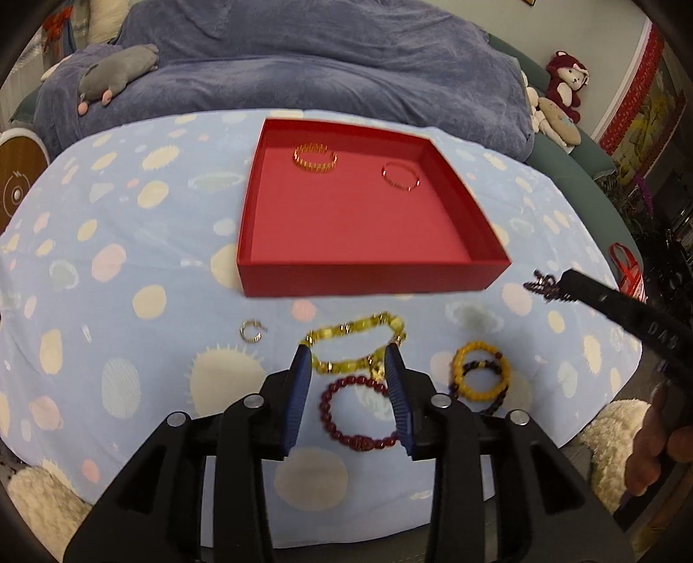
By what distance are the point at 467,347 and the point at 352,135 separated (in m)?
0.303

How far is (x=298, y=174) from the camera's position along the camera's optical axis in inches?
11.99

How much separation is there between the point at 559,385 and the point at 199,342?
36.5 centimetres

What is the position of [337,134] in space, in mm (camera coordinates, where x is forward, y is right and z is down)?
(328, -13, -202)

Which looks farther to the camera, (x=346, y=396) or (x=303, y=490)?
(x=346, y=396)

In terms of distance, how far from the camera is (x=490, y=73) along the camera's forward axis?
0.906 m

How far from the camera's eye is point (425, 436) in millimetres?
66

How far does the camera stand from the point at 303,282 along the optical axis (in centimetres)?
19.5

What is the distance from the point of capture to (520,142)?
0.945m

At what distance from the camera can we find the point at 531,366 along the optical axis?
223 millimetres

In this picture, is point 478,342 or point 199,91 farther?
point 199,91

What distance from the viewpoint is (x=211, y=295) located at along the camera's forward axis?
200mm

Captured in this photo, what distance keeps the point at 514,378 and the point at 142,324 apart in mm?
340

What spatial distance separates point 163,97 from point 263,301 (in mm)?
906

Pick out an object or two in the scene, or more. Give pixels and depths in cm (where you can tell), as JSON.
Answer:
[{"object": "thin red bangle", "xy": [401, 174]}, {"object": "yellow bead bracelet", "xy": [355, 341]}, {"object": "red tray", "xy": [373, 277], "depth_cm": 20.4}, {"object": "blue-covered sofa", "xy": [303, 65], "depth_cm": 74.6}, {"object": "gold bracelet", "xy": [316, 156]}, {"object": "small hoop earring", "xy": [250, 331]}]

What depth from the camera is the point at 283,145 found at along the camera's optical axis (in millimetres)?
326

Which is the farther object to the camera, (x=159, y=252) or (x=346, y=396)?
(x=159, y=252)

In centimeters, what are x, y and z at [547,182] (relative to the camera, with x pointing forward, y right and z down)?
(54.5, 55.5, -27.5)
